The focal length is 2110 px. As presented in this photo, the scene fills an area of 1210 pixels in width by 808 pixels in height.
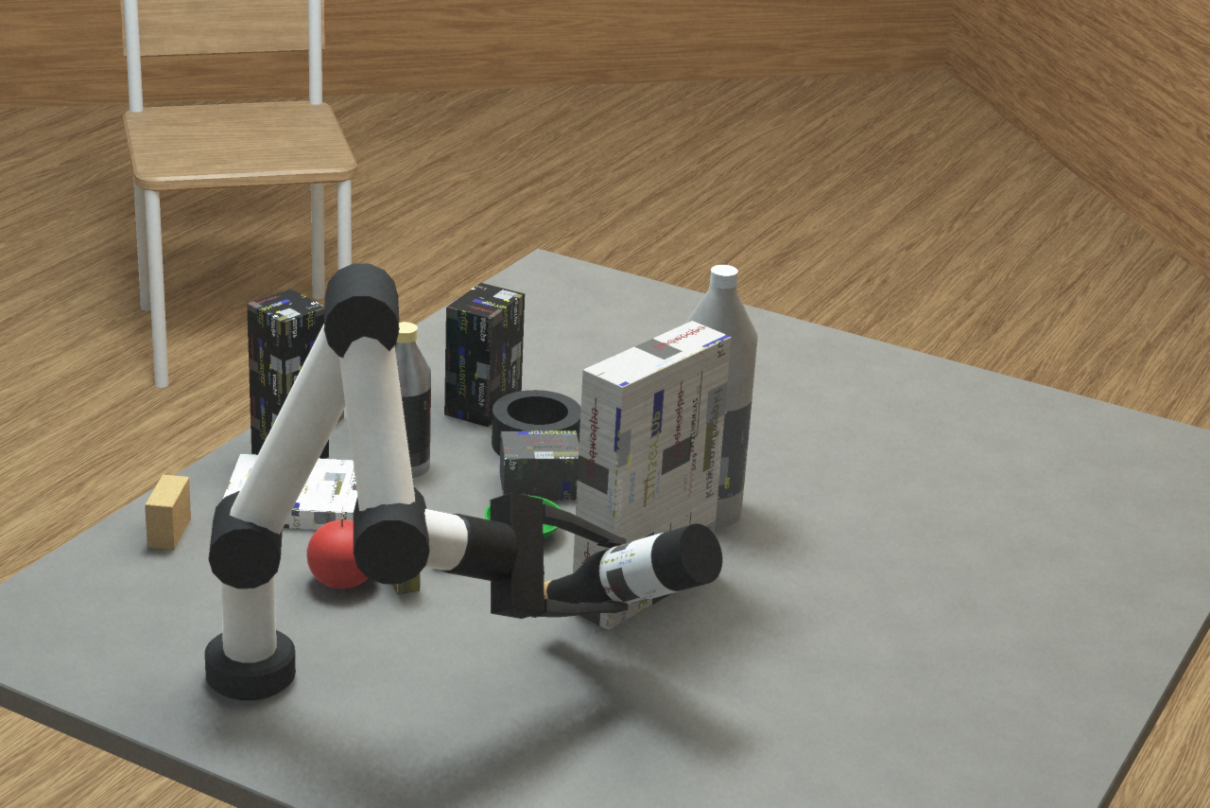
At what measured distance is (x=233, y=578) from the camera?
6.747 ft

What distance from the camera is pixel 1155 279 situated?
5086 mm

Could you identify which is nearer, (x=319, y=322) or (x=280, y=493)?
(x=280, y=493)

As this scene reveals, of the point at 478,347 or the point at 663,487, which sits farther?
the point at 478,347

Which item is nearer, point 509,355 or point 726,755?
point 726,755

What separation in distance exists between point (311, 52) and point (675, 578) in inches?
105.62

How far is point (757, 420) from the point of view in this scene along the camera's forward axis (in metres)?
2.716

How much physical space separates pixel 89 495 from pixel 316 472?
5.148ft

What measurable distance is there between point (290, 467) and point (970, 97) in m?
4.537

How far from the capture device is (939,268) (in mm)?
5081

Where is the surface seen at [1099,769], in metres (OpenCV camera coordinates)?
(0.490, 0.362, 2.087)

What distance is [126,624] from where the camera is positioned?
7.310 feet

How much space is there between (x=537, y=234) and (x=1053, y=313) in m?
1.250

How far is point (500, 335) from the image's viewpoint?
2628 mm

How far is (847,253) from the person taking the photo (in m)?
5.137

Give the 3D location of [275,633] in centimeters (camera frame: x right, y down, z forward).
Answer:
(-33.4, 23.2, 213.2)

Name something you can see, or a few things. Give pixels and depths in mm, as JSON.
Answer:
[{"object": "box", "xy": [167, 512], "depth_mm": 2342}]

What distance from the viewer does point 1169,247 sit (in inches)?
207.12
